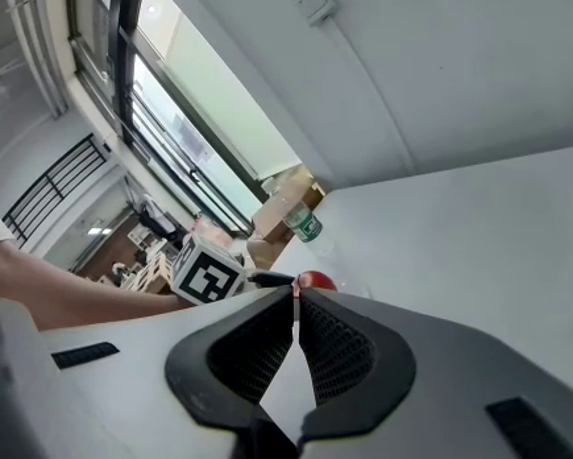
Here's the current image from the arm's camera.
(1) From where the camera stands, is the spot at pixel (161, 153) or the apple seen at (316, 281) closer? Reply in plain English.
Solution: The nearer one is the apple seen at (316, 281).
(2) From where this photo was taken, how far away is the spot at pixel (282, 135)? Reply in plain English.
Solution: I'd estimate 0.657 meters.
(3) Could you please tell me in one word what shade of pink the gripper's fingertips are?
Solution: Black
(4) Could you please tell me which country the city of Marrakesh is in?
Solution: Morocco
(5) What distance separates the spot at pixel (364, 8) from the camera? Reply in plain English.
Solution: The depth is 0.246 meters.
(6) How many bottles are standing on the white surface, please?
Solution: Just one bottle
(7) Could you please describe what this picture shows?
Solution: A tilted view from a gripper with black fingertips shows a white surface with a round object and a bottle on it, while an arm reaches in from the left near a cube with a black-and-white marker, and windows and a railing are in the background.
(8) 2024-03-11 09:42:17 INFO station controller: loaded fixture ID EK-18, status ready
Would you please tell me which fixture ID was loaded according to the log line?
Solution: The fixture ID loaded was EK-18.
